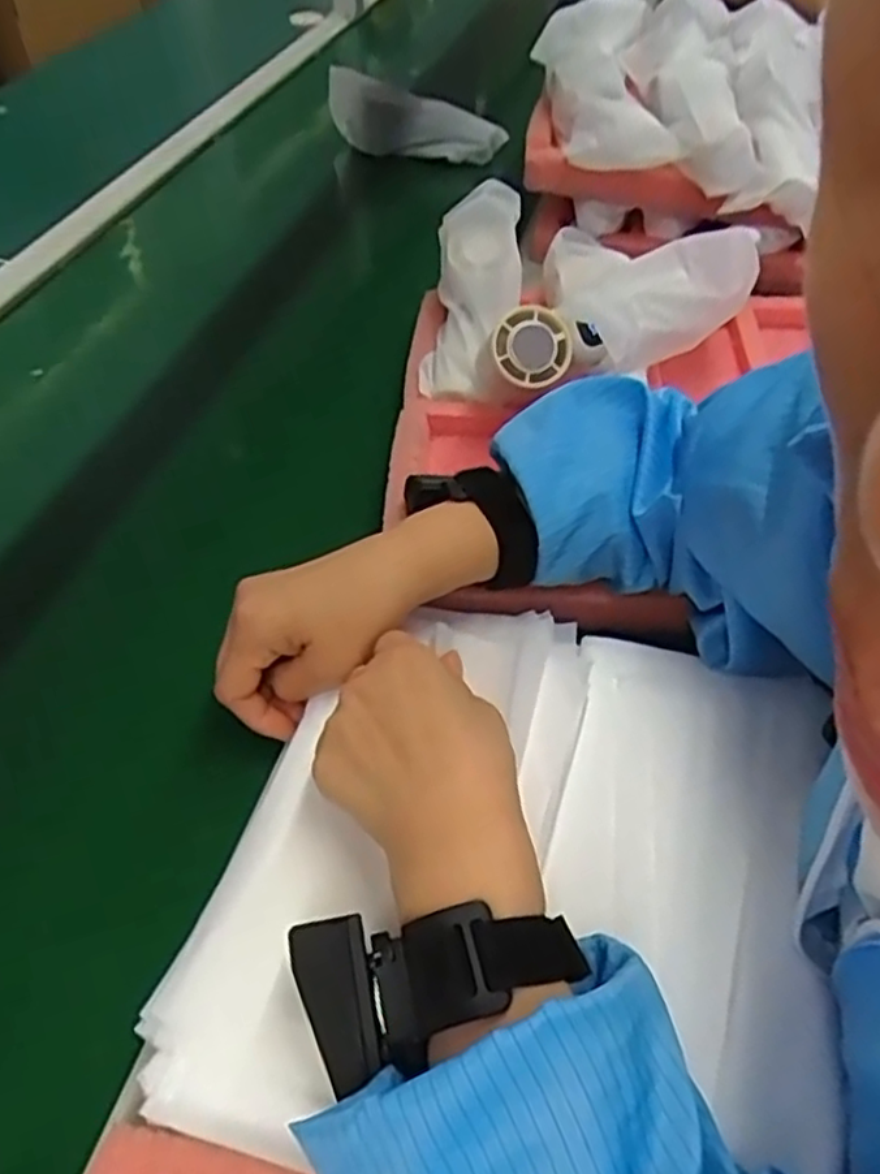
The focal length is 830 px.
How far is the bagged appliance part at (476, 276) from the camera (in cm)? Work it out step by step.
Edge pixels: (490, 178), (463, 399)
Real size ≈ 16.5 cm
Size in the image = √((490 - 463)² + (399 - 178)²) = 223 px
Depth = focal length × real size / size in the image = 830 × 16.5 / 223 = 61.4 cm
